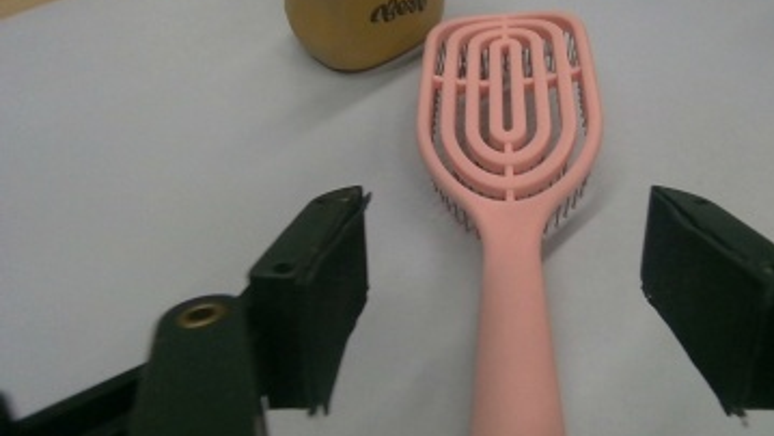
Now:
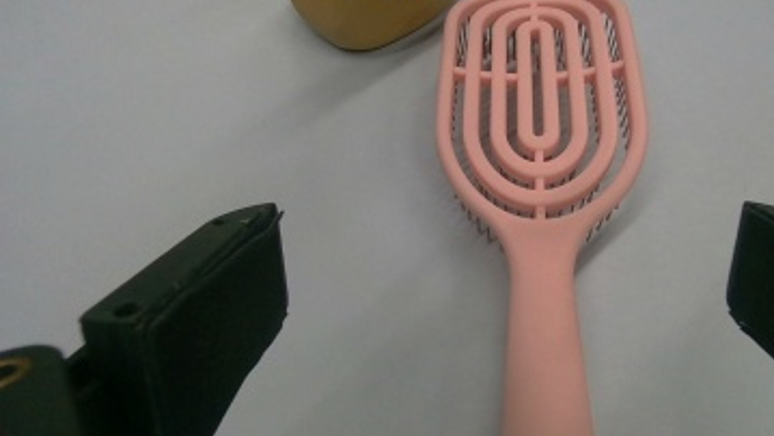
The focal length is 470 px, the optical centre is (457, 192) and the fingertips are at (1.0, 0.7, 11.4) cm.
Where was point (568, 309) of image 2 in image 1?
[534, 276]
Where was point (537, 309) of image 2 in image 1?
[507, 276]
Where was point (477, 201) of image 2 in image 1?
[454, 187]
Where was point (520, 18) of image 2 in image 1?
[492, 37]
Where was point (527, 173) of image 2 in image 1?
[497, 162]
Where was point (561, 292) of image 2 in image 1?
[528, 261]
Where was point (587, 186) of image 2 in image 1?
[550, 172]
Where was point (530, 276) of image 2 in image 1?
[500, 248]
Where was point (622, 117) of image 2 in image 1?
[579, 113]
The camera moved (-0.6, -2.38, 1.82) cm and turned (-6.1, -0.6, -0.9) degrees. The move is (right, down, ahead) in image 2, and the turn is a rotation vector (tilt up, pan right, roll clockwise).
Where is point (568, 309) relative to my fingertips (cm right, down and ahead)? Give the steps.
In image 1: (534, 276)
Lens distortion: small
Without the rotation = (534, 276) rotated by (6.1, 0.6, 0.9) degrees = (537, 226)
Disparity in y = 226 − 309 = -83 px
Pixels from centre = 226 − 192 = 34 px
Depth = (focal length × move down − pixels from centre × move ahead) ÷ disparity = (470 × (-2.38) − 34 × 1.82) ÷ (-83) = (-1118.6 − 61.88) ÷ (-83) = -1180.48 ÷ (-83) = 14.2 cm
Right of the camera = (x − centre x) × depth ÷ focal length = (568 − 457) × 14.2 ÷ 470 = 3.4 cm
Down from the camera = (y − centre y) × depth ÷ focal length = (309 − 192) × 14.2 ÷ 470 = 3.5 cm
Offset = (right, down, depth) − fingertips = (3.4, 3.5, 14.2) − (1.0, 0.7, 11.4) = (2.4, 2.8, 2.8) cm
Between the fingers? no
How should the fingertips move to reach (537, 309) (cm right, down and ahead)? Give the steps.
In image 1: (507, 276)
Lens distortion: small
Without the rotation = (507, 276) rotated by (6.1, 0.6, 0.9) degrees = (510, 226)
Disparity in y = 226 − 309 = -83 px
Pixels from centre = 226 − 192 = 34 px
Depth = (focal length × move down − pixels from centre × move ahead) ÷ disparity = (470 × (-2.38) − 34 × 1.82) ÷ (-83) = (-1118.6 − 61.88) ÷ (-83) = -1180.48 ÷ (-83) = 14.2 cm
Right of the camera = (x − centre x) × depth ÷ focal length = (537 − 457) × 14.2 ÷ 470 = 2.4 cm
Down from the camera = (y − centre y) × depth ÷ focal length = (309 − 192) × 14.2 ÷ 470 = 3.5 cm
Offset = (right, down, depth) − fingertips = (2.4, 3.5, 14.2) − (1.0, 0.7, 11.4) = (1.4, 2.8, 2.8) cm
Between the fingers? no
